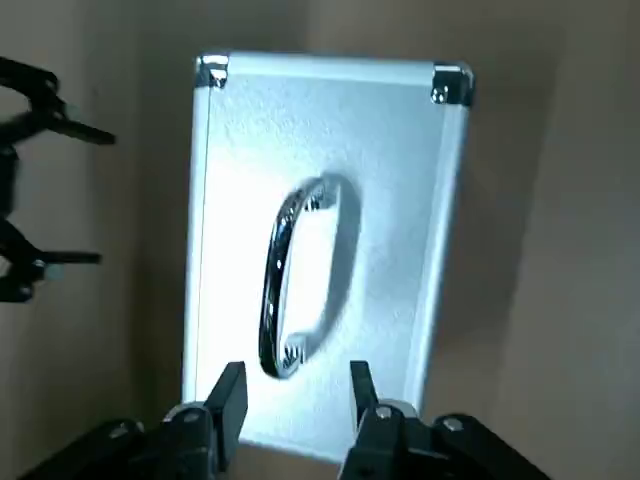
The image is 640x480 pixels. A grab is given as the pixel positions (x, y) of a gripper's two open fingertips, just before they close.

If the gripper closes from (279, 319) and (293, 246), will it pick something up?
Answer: No

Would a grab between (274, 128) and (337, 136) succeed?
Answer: No

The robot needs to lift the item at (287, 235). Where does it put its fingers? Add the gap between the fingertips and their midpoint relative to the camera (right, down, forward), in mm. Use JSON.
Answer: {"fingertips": [[258, 276], [317, 286]], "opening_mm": 33, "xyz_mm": [-18, 21, 209]}

